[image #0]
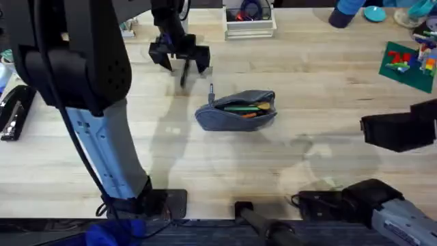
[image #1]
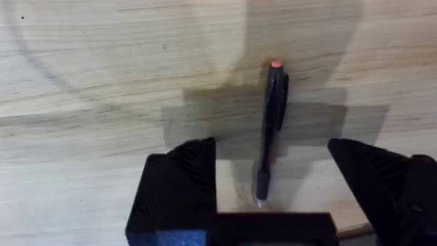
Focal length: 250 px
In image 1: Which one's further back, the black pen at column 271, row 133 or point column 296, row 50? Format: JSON {"value": "black pen at column 271, row 133"}
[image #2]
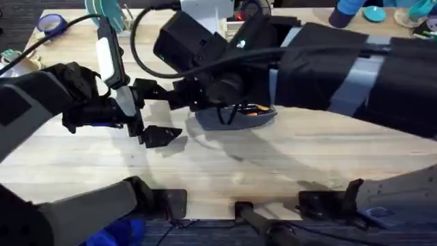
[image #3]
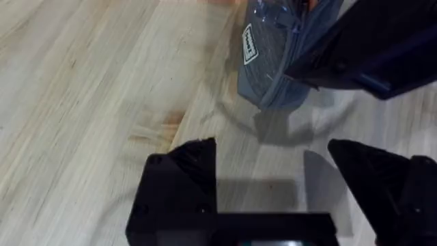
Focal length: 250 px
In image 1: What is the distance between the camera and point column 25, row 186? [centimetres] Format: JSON {"value_cm": 23.2}
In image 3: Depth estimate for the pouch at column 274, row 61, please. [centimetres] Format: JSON {"value_cm": 22.4}
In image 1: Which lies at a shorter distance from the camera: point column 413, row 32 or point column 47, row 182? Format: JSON {"value": "point column 413, row 32"}
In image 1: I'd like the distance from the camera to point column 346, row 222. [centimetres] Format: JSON {"value_cm": 26.7}
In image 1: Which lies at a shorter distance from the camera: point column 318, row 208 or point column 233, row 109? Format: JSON {"value": "point column 233, row 109"}
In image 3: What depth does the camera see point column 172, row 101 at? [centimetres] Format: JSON {"value_cm": 28.1}
